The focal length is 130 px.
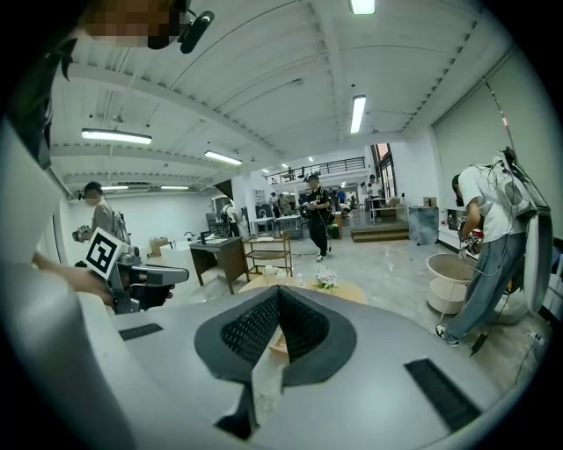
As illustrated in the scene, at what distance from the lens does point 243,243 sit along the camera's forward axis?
1900mm

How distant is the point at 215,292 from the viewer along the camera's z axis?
1751mm

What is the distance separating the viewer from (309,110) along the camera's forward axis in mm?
2013

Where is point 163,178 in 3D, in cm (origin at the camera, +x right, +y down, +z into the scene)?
(-400.6, -143.1, 348.3)

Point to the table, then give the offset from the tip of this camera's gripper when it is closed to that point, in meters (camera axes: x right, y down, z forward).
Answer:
[352,291], offset (0.519, 0.460, 0.732)

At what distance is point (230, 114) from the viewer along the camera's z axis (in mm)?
1850

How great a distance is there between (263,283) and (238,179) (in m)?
4.593

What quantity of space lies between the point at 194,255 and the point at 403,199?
17.147ft

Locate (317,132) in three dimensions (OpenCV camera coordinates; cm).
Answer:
(84.9, -216.1, 281.9)

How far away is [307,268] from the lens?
86.98 inches

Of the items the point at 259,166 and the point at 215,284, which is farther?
the point at 259,166

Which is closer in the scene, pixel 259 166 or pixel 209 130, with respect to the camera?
pixel 209 130

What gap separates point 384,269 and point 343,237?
1.925 m

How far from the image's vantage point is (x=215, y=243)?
171.1 centimetres

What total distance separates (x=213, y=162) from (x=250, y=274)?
11.348ft

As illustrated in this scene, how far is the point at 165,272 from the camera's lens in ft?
0.590

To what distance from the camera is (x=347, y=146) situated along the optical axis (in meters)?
3.170

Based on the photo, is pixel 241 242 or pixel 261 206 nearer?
pixel 241 242
